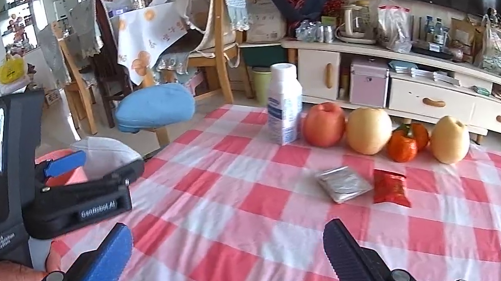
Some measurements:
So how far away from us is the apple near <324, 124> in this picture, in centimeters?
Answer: about 38.9cm
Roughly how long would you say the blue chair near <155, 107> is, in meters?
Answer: about 0.268m
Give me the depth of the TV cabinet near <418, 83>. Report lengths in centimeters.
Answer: about 104.8cm
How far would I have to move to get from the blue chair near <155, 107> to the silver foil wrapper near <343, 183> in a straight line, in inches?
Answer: about 24.8in
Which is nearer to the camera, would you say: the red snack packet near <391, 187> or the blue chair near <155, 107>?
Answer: the red snack packet
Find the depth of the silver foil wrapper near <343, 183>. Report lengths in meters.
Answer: about 0.321m
